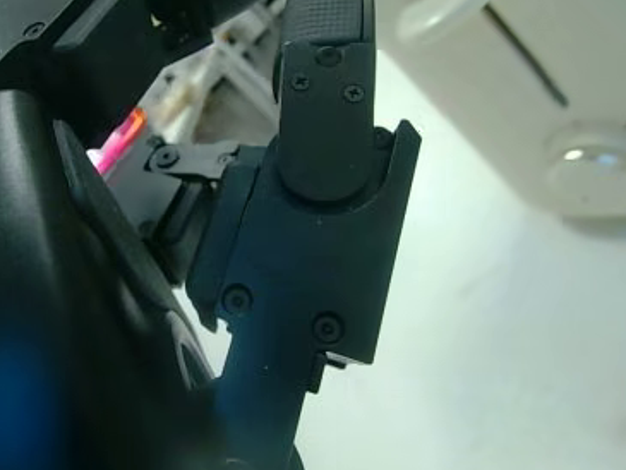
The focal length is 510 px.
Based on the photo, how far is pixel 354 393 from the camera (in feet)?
0.886

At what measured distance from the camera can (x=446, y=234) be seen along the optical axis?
0.298 metres

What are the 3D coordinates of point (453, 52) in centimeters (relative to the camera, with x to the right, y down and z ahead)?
(4.6, -6.1, 18.2)

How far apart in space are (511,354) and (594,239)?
58 millimetres

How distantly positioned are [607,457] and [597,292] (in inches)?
2.48

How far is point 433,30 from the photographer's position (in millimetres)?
154

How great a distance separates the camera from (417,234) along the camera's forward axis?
31.5cm

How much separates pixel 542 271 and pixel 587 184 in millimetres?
58

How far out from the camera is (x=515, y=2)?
159 millimetres

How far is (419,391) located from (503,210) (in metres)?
0.102

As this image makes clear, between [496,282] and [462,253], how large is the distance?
30 mm

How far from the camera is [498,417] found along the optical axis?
0.213m

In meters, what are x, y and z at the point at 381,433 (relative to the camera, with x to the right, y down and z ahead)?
(0.030, 0.090, 0.244)

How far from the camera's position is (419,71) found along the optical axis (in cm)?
19.4

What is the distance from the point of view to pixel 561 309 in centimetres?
22.4

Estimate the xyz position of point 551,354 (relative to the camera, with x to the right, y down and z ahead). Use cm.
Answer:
(8.9, 4.5, 21.6)

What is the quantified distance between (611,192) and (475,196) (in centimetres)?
11.0

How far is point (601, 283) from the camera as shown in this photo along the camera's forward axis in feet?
0.723
